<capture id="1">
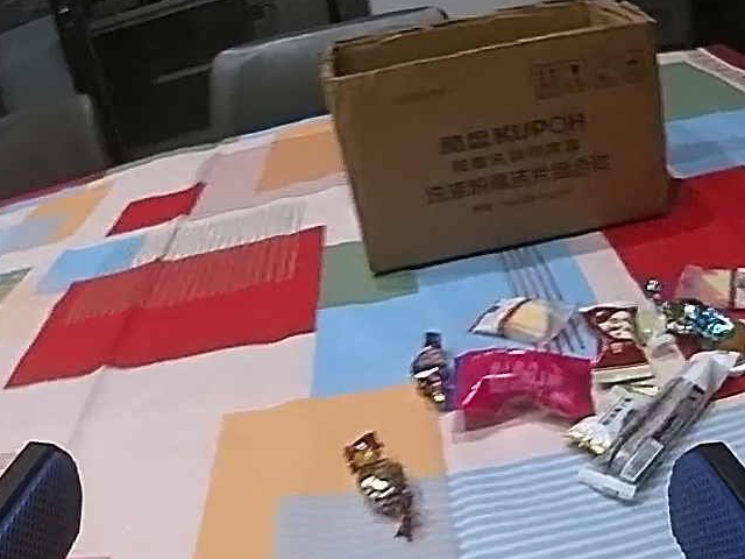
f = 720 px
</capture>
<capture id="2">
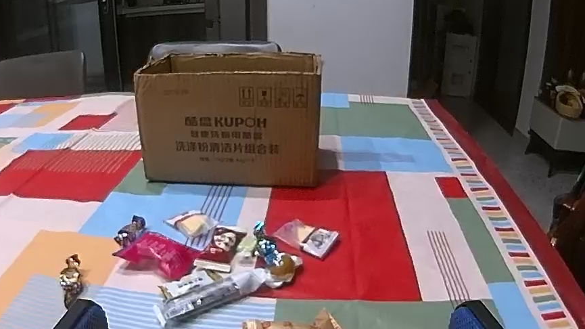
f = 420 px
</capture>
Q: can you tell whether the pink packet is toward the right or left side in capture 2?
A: left
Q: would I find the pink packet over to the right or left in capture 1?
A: right
